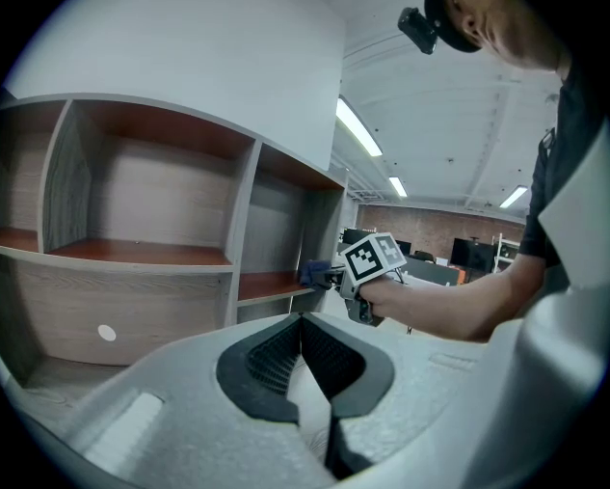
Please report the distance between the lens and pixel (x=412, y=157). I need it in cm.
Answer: approx. 224.8 centimetres
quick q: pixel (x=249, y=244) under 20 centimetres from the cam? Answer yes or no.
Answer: no
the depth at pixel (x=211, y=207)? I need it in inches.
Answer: approx. 10.9 inches
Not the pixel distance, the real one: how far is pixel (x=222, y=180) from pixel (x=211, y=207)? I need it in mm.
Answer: approx. 65 millimetres
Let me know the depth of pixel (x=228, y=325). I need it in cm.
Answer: approx. 22.7 centimetres
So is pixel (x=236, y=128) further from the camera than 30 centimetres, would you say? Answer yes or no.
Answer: no
